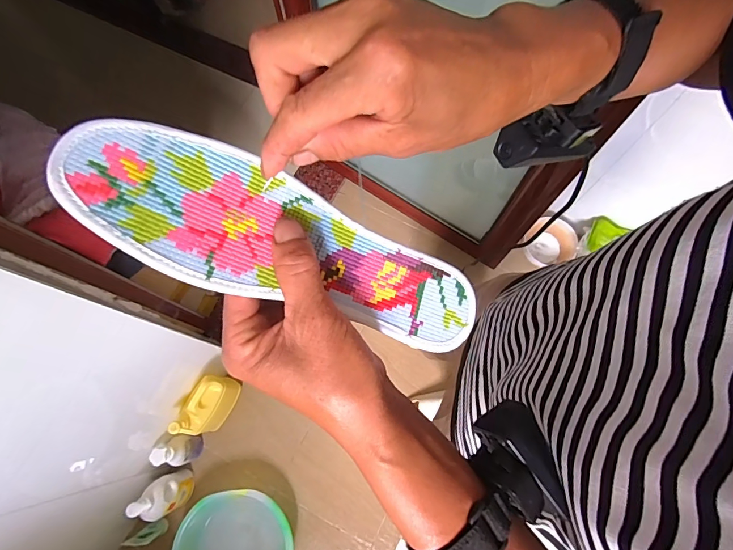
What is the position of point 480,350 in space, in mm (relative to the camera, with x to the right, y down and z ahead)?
(121, 80, 426)

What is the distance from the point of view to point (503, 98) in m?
0.181

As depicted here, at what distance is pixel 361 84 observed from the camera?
0.156m

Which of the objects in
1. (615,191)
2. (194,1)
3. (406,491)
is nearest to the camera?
(406,491)

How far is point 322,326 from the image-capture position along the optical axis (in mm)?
192

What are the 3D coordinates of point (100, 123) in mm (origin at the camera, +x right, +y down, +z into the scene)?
(-118, -67, 177)

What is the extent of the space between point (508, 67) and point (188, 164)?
155 mm

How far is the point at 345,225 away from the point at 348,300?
1.69 inches

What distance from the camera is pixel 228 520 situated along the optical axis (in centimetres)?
109.4

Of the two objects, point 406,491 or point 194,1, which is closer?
point 406,491

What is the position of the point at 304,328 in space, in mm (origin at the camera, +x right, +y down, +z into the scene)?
(-30, 26, 194)

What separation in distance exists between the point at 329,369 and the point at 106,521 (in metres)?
1.075

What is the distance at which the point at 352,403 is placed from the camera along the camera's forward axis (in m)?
0.194

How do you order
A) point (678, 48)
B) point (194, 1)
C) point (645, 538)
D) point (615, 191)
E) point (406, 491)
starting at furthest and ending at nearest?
point (194, 1), point (615, 191), point (678, 48), point (406, 491), point (645, 538)

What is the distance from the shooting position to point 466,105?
0.173 m

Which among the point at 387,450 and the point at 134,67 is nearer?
the point at 387,450

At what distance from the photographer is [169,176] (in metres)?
0.191

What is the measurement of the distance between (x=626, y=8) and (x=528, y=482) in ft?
0.856

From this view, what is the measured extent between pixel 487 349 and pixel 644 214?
1.052m

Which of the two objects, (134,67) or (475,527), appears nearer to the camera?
(475,527)

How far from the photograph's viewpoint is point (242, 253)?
204 mm

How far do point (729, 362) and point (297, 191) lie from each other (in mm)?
211

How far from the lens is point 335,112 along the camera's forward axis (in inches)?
6.58
